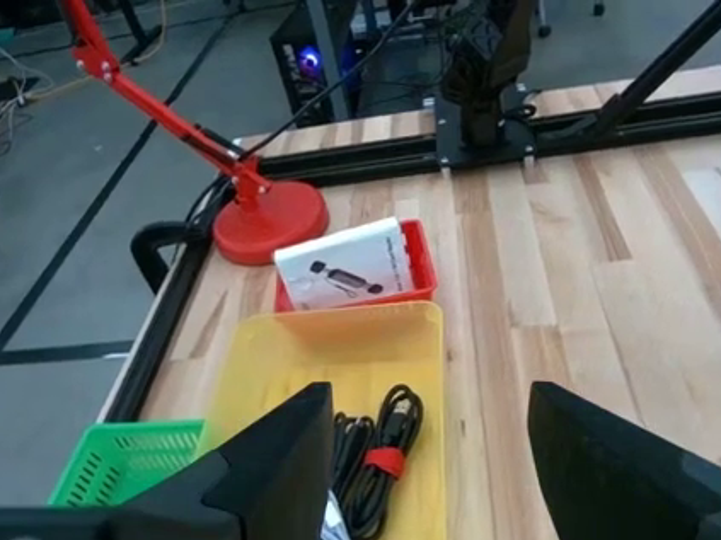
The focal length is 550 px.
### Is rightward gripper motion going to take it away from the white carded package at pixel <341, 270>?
Yes.

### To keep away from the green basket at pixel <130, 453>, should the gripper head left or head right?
right

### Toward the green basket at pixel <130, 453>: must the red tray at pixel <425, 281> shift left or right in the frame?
left

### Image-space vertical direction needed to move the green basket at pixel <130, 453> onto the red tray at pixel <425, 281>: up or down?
up

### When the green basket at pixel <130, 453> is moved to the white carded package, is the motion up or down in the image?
up

